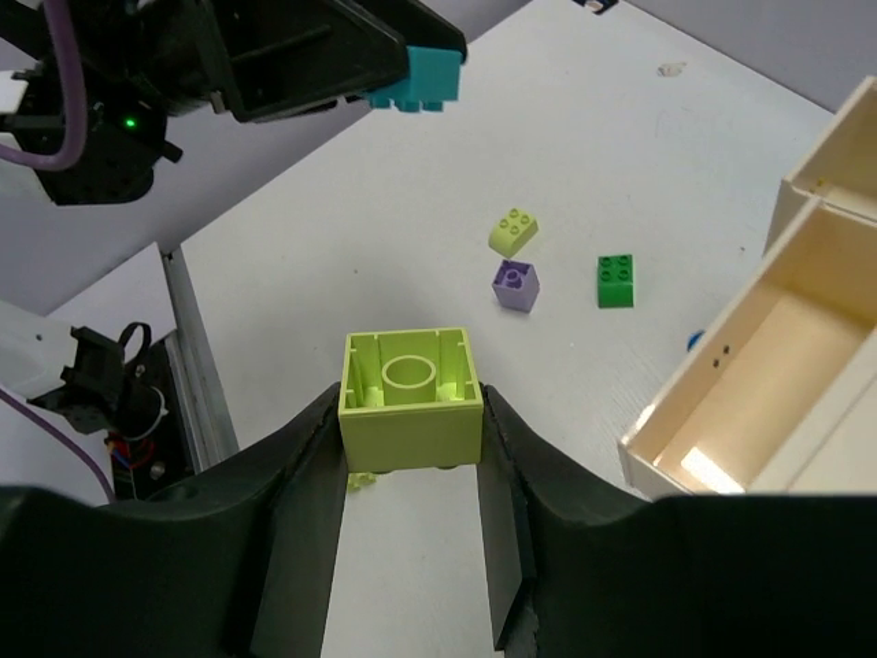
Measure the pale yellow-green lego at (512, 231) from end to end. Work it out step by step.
Actual size ≈ 5.2 cm
Opposite edges: (496, 250), (529, 214)
Size in the image = √((529 − 496)² + (250 − 214)²) = 49 px
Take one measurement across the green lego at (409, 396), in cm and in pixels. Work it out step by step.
Actual size ≈ 3.6 cm
Opposite edges: (406, 332), (414, 467)
Size in the image = √((414 − 406)² + (467 − 332)²) = 135 px
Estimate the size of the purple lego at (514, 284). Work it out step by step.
Actual size ≈ 4.7 cm
Opposite edges: (493, 279), (538, 291)
Size in the image = √((538 − 493)² + (291 − 279)²) = 47 px
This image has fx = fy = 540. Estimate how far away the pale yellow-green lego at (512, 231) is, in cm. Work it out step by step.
Depth = focal length × actual size ÷ size in the image = 540 × 5.2 ÷ 49 = 57.3 cm
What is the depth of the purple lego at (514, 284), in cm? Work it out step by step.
Depth = focal length × actual size ÷ size in the image = 540 × 4.7 ÷ 47 = 54.0 cm
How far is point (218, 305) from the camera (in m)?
0.705
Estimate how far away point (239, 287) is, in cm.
70.7
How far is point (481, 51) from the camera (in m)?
0.758
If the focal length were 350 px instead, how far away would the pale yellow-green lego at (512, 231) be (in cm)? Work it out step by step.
Depth = focal length × actual size ÷ size in the image = 350 × 5.2 ÷ 49 = 37.1 cm
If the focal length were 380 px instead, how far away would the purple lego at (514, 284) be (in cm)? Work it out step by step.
Depth = focal length × actual size ÷ size in the image = 380 × 4.7 ÷ 47 = 38.0 cm
